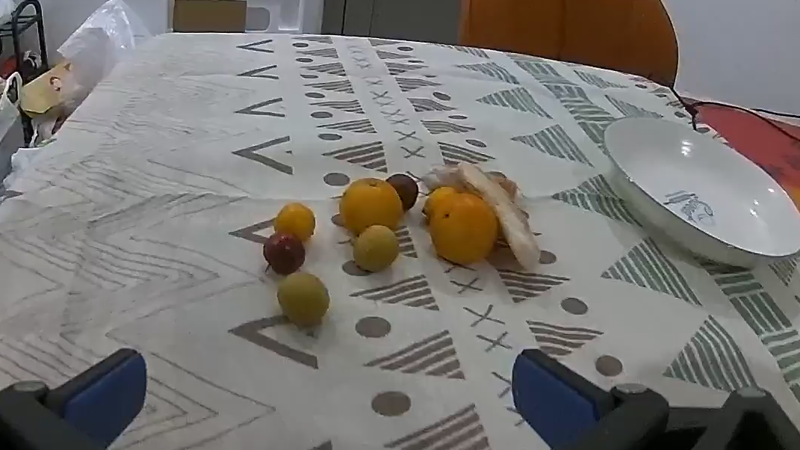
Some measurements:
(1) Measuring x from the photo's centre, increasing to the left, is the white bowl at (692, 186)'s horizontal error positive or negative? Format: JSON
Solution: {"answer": "negative"}
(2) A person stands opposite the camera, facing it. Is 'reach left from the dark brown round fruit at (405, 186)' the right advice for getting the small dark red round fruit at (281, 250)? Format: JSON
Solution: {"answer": "no"}
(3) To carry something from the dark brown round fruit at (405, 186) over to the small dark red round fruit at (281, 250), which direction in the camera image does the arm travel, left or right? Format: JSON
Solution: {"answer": "left"}
